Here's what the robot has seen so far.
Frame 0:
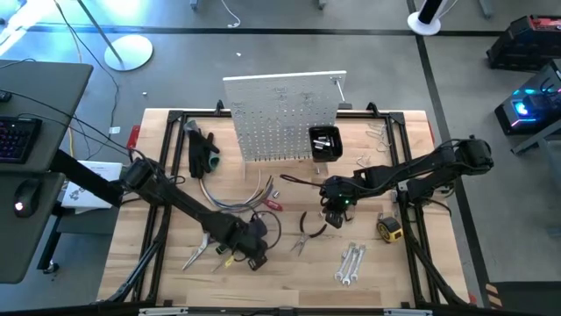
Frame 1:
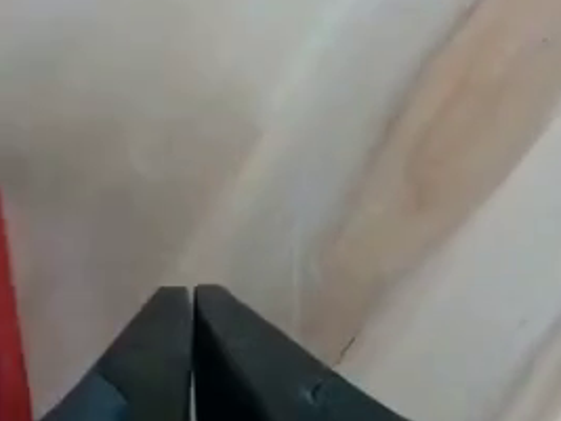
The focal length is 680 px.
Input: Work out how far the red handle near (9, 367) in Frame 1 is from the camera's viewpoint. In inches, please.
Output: roughly 4.0 inches
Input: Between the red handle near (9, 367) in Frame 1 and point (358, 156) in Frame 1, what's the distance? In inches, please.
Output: roughly 2.8 inches
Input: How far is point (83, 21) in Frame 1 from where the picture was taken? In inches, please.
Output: roughly 4.2 inches
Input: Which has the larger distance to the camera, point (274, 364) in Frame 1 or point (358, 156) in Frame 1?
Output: point (358, 156) in Frame 1
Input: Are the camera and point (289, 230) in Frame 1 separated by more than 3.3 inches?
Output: yes
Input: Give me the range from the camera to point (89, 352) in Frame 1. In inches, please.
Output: roughly 4.5 inches
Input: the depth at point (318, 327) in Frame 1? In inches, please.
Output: roughly 5.2 inches
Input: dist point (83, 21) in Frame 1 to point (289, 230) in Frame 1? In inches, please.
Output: roughly 2.0 inches
